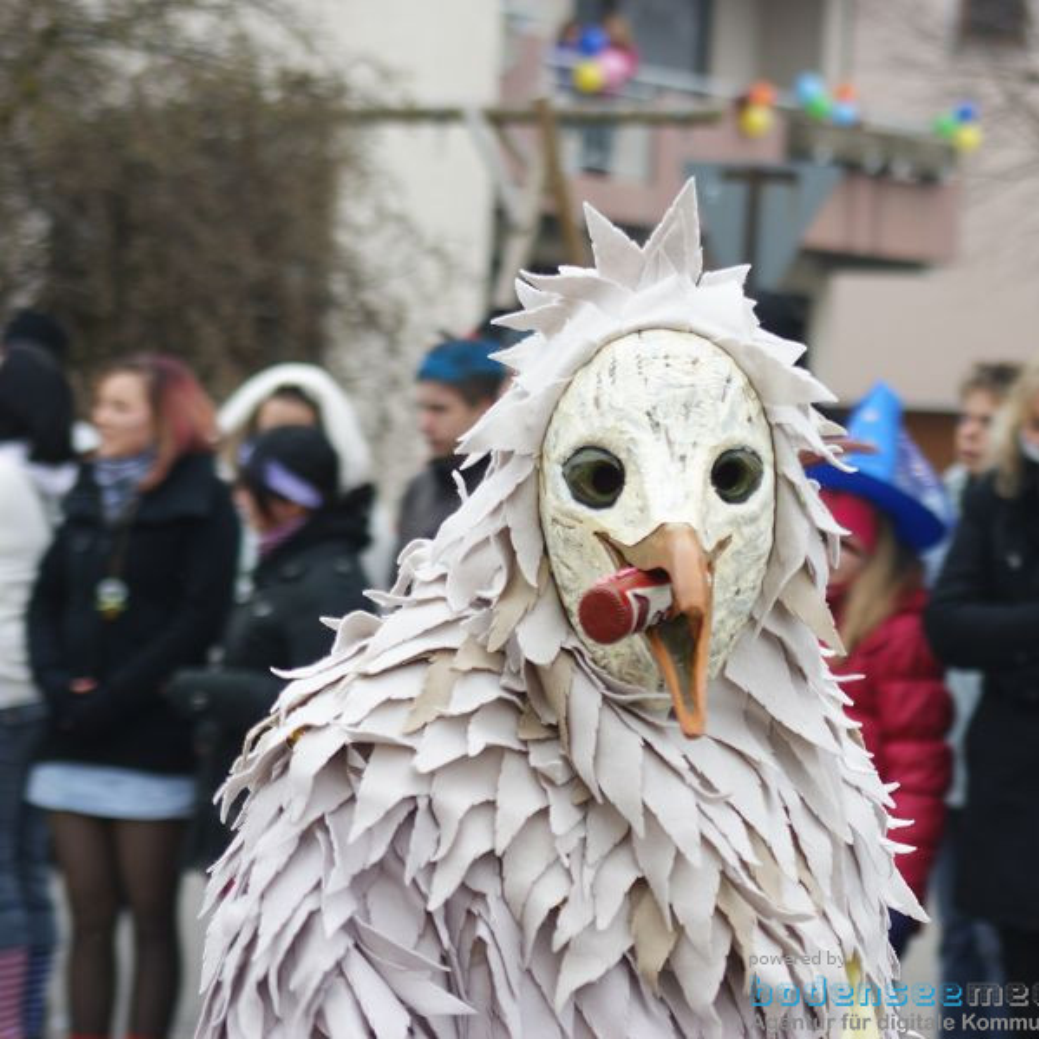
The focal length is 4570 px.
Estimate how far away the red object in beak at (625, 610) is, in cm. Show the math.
Edges: (581, 628), (669, 579)
Physical size: about 10.5 cm
Size in the image = sqrt((669 - 581)^2 + (628 - 579)^2) = 101 px
Depth = focal length * physical size / size in the image = 4570 * 10.5 / 101 = 475.1 cm
